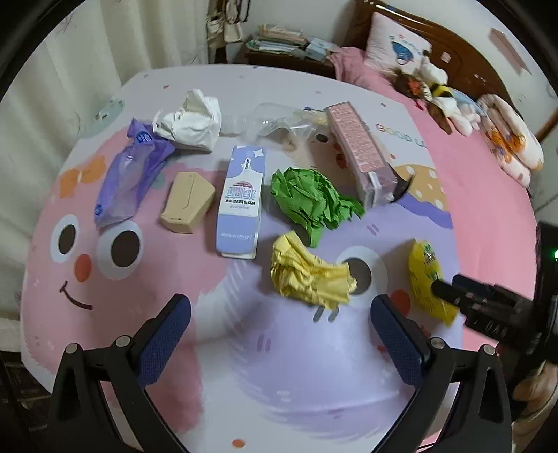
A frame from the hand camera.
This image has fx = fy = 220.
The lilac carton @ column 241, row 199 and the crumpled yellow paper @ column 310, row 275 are 88 mm apart.
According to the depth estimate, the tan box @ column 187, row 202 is 191 mm from the camera.
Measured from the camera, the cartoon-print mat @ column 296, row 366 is 170 mm away.
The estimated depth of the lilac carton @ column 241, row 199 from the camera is 184 mm.
